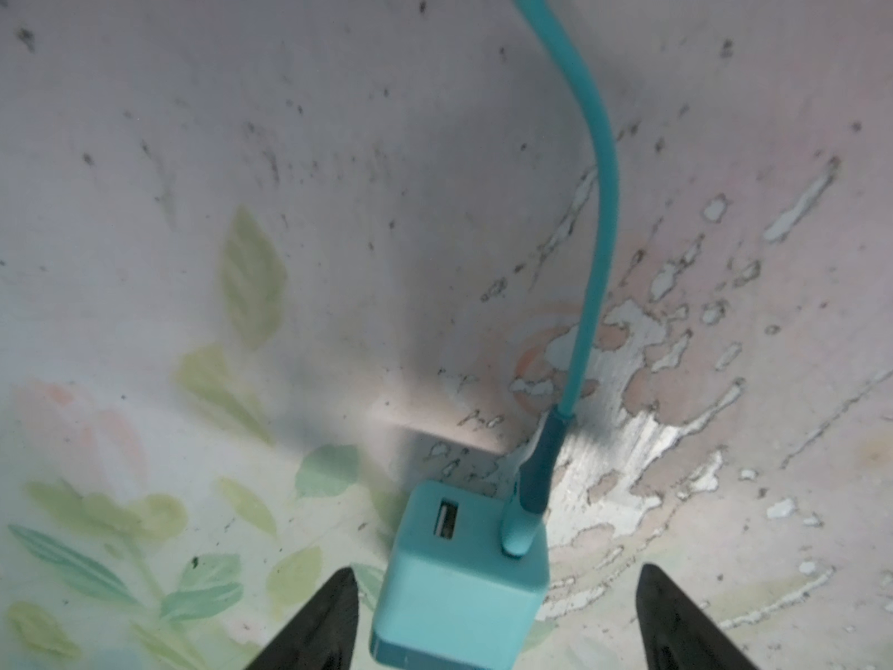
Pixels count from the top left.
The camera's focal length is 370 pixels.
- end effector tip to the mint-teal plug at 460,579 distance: 1.2 cm
